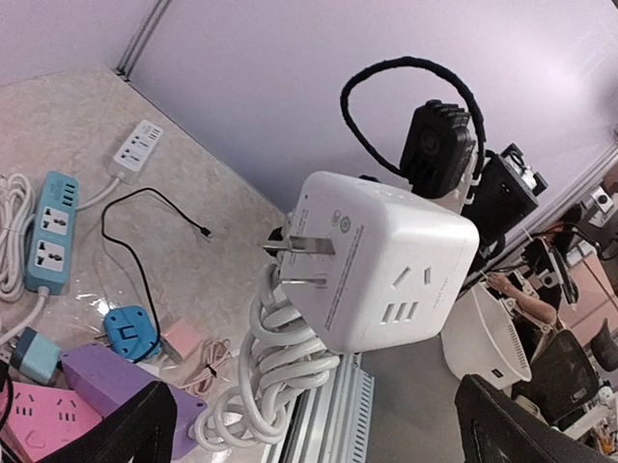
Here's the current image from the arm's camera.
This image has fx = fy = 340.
[request] To centre the plug at (35, 357) in the frame, would a right or left pan of the camera help?
[reply] Left
[request] The pink adapter at (48, 417) would fall on which page of a book spread, left or right, if the image is printed as-is?
[reply] Left
